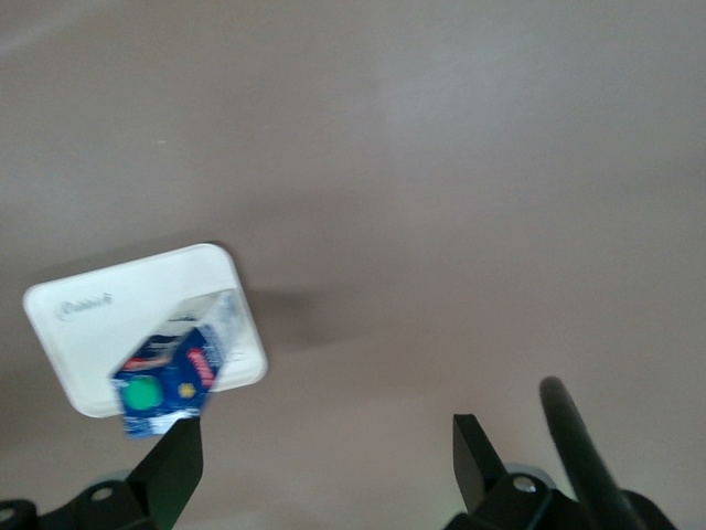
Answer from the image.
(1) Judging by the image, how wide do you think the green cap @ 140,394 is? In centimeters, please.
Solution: 3.8
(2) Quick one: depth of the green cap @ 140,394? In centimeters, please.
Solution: 40.8
